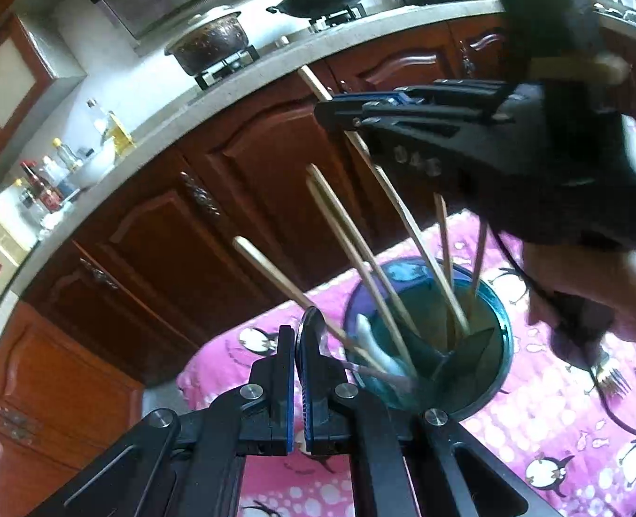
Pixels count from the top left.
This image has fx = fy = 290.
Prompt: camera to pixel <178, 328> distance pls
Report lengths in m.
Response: The camera is 0.883 metres from pixel <178, 328>.

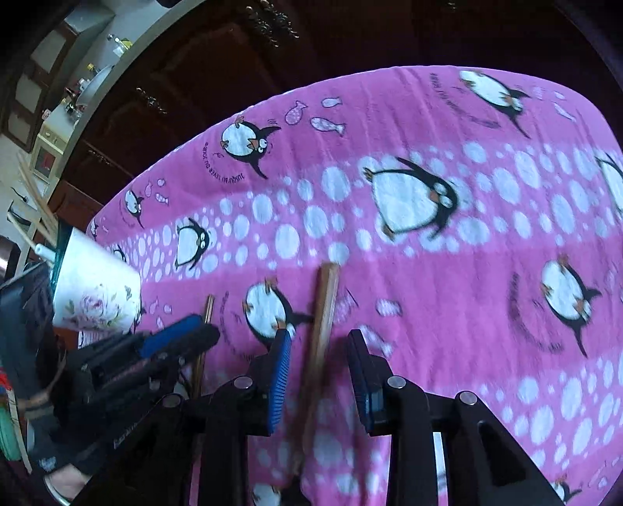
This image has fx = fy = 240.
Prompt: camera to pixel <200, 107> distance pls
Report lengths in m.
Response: The camera is 0.522 metres from pixel <200, 107>.

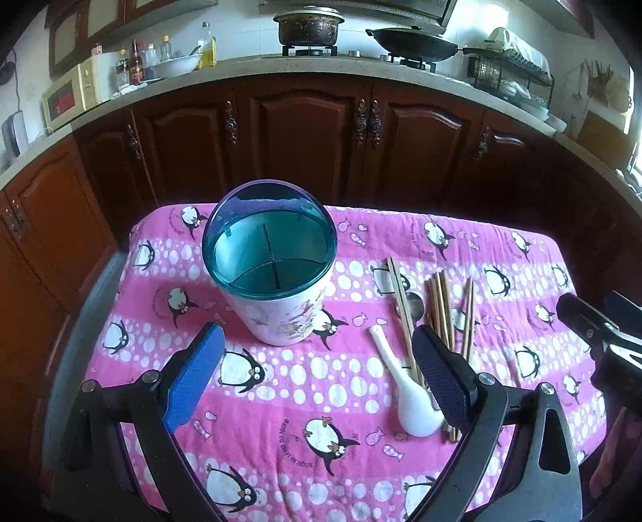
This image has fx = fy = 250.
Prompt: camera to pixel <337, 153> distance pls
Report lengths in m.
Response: The camera is 0.733 metres from pixel <337, 153>.

